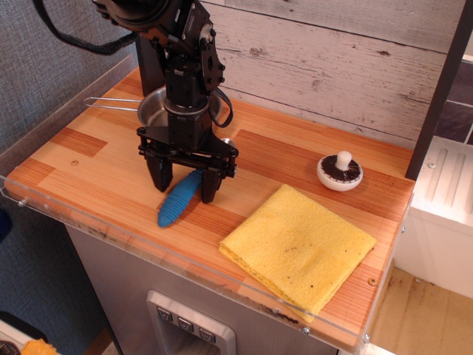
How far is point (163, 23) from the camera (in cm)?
28.3
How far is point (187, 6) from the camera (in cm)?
32.3
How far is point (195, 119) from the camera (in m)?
0.401
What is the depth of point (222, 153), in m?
0.423
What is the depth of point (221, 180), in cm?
46.7
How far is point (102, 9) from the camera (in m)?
0.301
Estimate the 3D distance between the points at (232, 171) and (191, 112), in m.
0.076
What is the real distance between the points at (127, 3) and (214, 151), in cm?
18.4
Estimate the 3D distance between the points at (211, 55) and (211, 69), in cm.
1.4
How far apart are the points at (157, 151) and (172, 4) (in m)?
0.190
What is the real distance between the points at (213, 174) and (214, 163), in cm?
1.0
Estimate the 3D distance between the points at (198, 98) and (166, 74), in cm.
3.4
